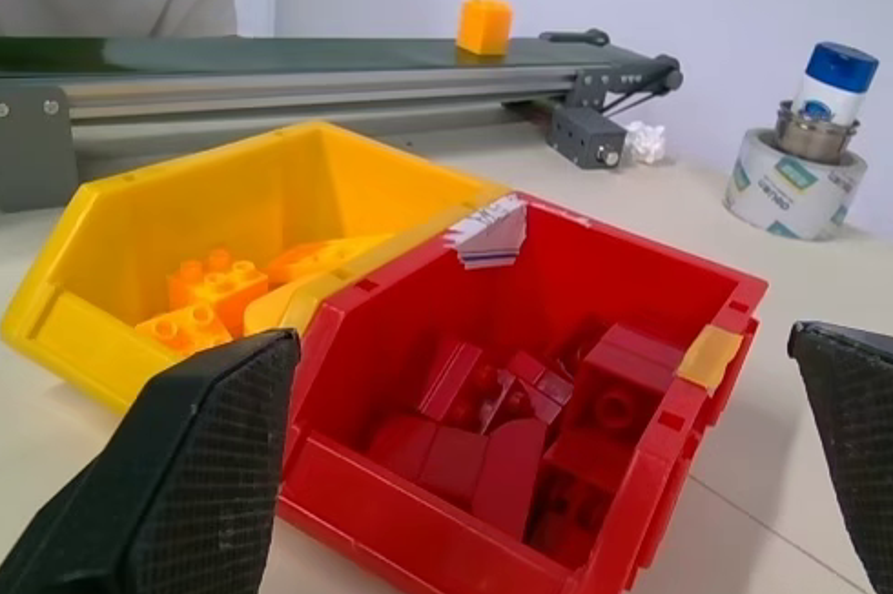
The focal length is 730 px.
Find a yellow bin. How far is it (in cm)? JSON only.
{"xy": [257, 197], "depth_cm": 33.2}
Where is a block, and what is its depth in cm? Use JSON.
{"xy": [483, 30], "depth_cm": 61.5}
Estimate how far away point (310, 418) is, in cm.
21.6
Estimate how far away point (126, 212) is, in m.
0.27
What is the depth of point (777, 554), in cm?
26.8
